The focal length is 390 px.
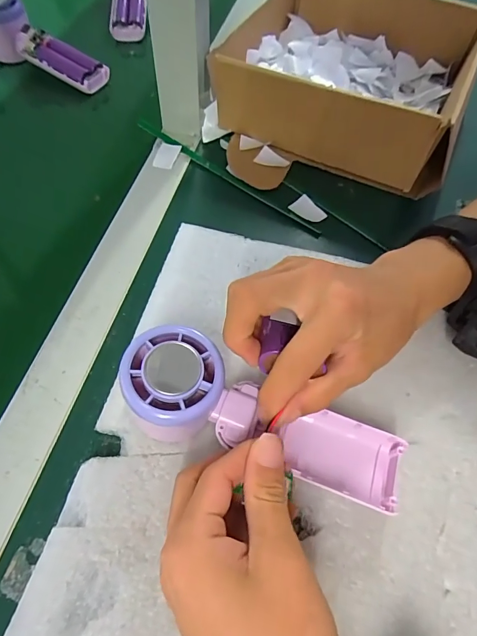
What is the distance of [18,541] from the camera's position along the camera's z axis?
21.9cm

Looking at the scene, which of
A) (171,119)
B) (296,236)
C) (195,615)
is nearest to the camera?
(195,615)

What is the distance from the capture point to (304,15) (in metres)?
0.455

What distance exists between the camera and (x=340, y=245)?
33.4 cm

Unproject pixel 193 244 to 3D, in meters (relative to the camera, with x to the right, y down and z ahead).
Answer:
(-0.037, -0.059, 0.315)

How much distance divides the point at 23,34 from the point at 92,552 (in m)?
0.512

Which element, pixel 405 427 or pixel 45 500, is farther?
pixel 405 427

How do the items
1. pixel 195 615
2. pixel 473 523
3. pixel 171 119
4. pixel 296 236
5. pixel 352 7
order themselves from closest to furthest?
1. pixel 195 615
2. pixel 473 523
3. pixel 296 236
4. pixel 171 119
5. pixel 352 7

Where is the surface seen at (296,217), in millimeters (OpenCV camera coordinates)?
(50, -88, 350)

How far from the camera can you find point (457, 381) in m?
0.273

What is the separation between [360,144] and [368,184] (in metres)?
0.043

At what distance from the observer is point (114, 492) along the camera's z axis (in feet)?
0.735

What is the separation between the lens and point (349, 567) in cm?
21.6

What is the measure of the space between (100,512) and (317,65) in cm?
45.9

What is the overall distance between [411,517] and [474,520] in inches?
1.39

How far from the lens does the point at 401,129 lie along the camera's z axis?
323mm

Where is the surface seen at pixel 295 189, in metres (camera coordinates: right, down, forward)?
(0.052, -0.119, 0.369)

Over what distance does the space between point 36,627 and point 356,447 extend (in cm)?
19.5

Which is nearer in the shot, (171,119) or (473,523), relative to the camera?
(473,523)

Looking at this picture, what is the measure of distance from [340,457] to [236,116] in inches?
12.32

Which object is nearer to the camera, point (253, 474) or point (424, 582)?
point (253, 474)

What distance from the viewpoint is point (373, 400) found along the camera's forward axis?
26.3 cm

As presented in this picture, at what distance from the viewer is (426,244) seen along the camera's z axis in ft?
0.891
